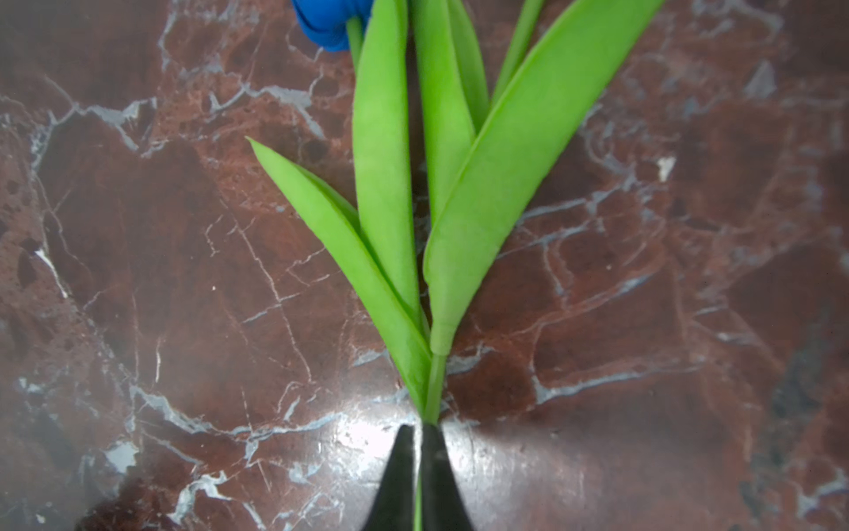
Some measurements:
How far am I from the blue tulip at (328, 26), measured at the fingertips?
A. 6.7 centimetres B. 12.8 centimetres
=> B
